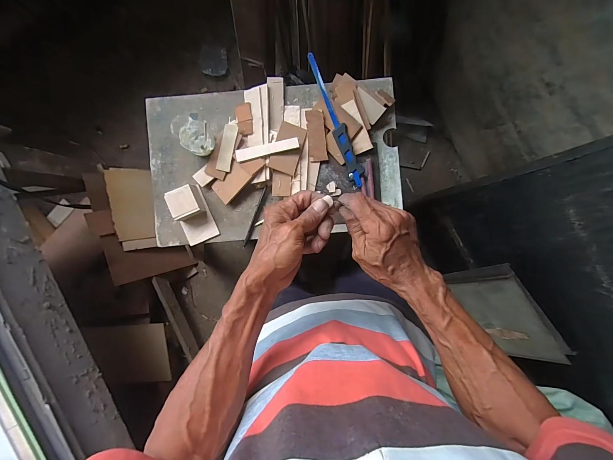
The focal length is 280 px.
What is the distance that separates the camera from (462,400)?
0.313 m

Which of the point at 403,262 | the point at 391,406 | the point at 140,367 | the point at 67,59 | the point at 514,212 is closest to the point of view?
the point at 391,406

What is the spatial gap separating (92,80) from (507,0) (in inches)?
58.74

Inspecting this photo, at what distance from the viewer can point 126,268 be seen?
100.0 centimetres

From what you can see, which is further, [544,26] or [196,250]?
[196,250]

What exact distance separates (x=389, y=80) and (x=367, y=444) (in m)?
0.680

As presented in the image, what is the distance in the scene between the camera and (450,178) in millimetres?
1205

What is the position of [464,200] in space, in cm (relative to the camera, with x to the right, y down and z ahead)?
(44.9, -8.3, 80.4)

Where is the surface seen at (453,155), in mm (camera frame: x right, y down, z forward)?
(608, -307, 1171)

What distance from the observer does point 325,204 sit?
32.4cm

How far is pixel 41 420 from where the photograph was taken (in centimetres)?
51.8

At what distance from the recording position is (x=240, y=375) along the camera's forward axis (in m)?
0.307

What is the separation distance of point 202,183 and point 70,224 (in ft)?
3.153

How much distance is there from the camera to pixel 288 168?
2.072ft

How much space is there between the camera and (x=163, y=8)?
3.713ft

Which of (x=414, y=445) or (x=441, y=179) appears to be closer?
(x=414, y=445)

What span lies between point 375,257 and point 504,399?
0.610 ft

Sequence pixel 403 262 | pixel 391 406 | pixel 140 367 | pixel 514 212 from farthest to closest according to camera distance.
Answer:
pixel 140 367 → pixel 514 212 → pixel 403 262 → pixel 391 406

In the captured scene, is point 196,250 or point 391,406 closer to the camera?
point 391,406

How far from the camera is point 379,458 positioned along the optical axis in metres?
0.185

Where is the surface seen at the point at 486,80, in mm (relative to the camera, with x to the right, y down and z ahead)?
(567, -471, 889)

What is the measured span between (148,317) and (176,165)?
0.743 m

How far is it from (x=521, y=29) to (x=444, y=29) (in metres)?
0.264
